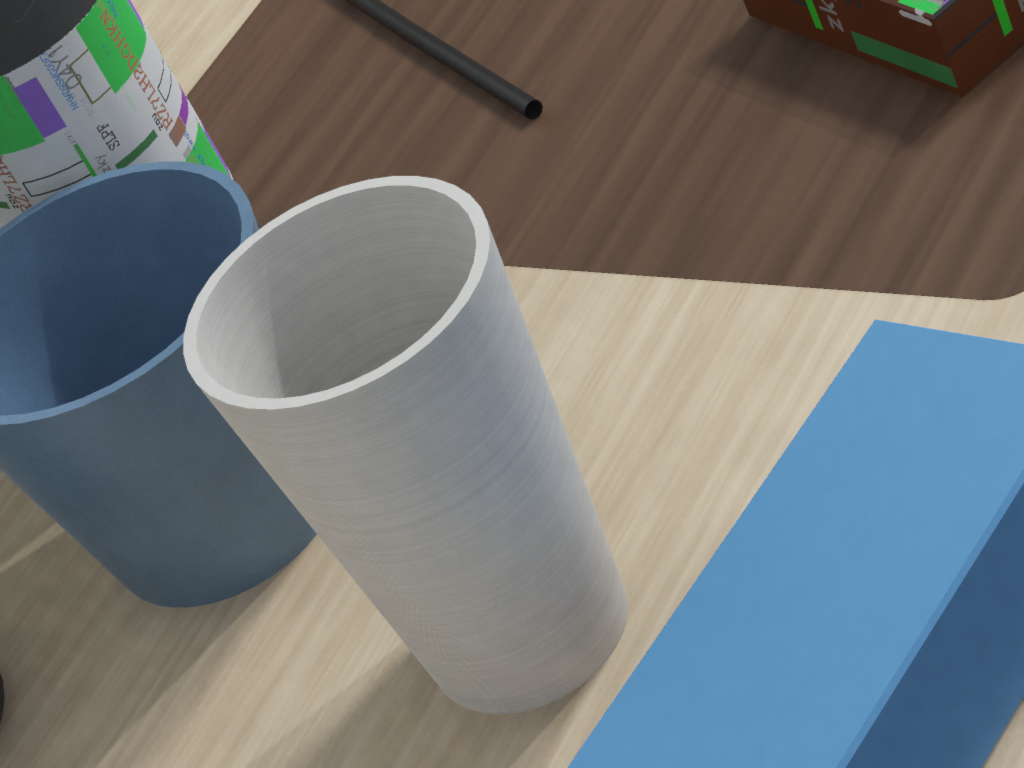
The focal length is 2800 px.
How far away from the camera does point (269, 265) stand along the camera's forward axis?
1.989 feet

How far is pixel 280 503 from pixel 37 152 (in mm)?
109

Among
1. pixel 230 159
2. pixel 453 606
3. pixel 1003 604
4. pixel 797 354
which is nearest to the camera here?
pixel 1003 604

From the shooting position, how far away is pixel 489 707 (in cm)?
63.1

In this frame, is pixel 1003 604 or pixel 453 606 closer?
pixel 1003 604

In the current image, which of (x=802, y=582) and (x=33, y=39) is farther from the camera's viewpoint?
(x=33, y=39)

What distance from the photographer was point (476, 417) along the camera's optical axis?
1.875 ft

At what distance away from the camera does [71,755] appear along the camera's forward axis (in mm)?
677

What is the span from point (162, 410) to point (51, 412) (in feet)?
0.083

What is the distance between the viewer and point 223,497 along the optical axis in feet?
2.205

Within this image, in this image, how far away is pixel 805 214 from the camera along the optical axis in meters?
0.719

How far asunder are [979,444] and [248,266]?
0.160 meters

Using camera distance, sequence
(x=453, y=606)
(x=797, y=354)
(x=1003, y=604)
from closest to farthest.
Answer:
(x=1003, y=604), (x=453, y=606), (x=797, y=354)

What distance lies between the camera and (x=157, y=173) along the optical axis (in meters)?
0.698

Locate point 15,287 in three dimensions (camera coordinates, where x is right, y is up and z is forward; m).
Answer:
(-0.125, 0.024, 0.707)

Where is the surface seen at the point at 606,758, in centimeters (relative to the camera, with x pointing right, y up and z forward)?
(1.9, -7.4, 55.1)

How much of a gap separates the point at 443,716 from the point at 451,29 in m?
0.278

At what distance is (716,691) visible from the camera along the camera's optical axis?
0.552 metres

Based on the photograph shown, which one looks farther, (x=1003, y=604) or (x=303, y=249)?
(x=303, y=249)

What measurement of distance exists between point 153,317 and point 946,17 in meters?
0.218

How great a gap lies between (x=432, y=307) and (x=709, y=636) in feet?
0.342

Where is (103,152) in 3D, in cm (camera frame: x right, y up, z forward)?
(-10.4, 5.9, 71.0)

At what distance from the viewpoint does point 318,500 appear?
0.582 m
